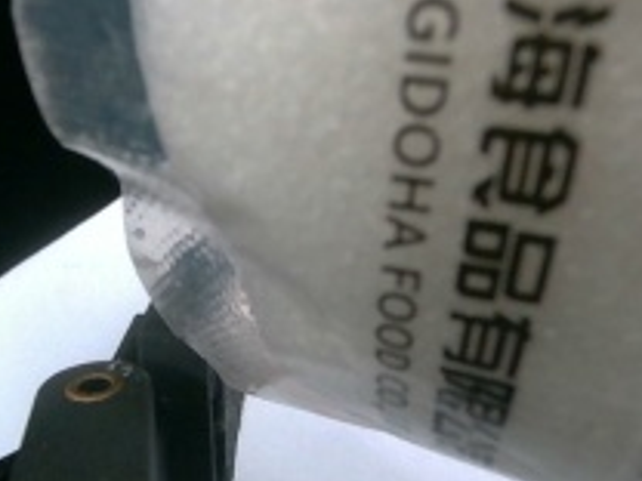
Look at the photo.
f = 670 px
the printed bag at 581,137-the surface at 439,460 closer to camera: the printed bag at 581,137
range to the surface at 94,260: 382mm
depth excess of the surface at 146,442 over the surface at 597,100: 22mm
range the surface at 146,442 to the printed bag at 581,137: 49mm
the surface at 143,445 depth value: 67mm
